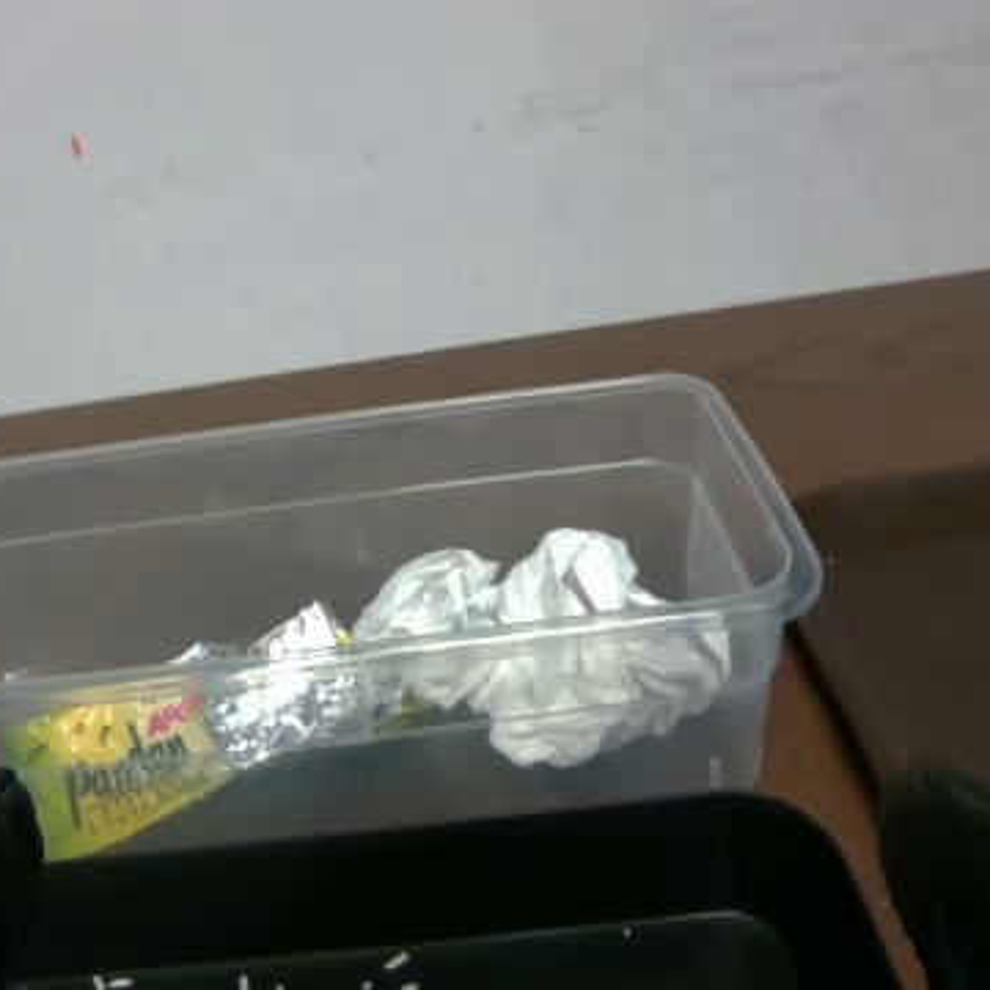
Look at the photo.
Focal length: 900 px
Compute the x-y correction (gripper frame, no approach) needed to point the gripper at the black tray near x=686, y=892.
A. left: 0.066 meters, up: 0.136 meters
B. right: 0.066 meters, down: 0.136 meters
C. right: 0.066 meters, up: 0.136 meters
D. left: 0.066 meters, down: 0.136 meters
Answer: B. right: 0.066 meters, down: 0.136 meters
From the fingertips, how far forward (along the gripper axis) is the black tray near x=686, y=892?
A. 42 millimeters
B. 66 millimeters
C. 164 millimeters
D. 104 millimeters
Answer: D. 104 millimeters
